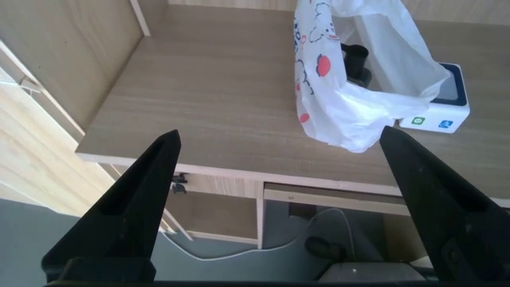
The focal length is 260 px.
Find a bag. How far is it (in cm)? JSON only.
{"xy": [346, 112], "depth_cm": 33.2}
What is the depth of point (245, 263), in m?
0.999
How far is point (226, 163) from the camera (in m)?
0.425
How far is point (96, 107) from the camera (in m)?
0.516
